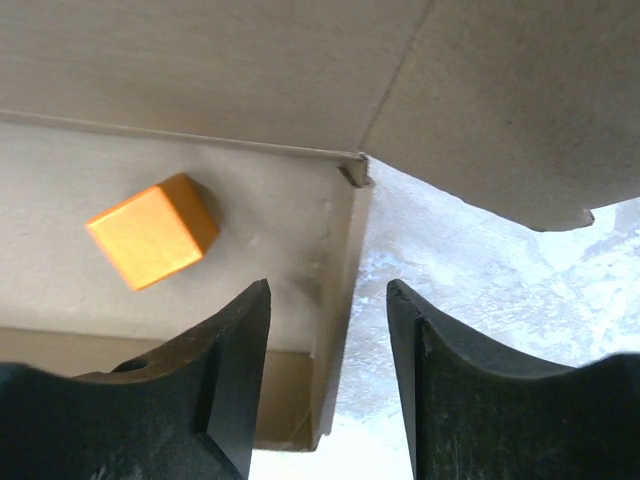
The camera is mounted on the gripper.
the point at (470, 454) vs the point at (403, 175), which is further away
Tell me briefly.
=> That's the point at (403, 175).
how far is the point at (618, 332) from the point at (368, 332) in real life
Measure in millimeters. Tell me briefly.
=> That's roughly 125mm.
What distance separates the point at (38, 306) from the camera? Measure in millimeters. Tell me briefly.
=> That's 168mm.
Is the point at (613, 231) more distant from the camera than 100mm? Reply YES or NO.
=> YES
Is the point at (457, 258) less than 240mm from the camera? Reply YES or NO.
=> YES
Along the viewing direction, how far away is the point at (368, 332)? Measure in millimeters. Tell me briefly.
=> Maybe 182mm.
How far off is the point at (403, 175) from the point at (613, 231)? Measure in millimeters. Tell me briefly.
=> It's about 100mm.
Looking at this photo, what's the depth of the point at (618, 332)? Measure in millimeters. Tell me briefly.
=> Somewhere near 191mm.
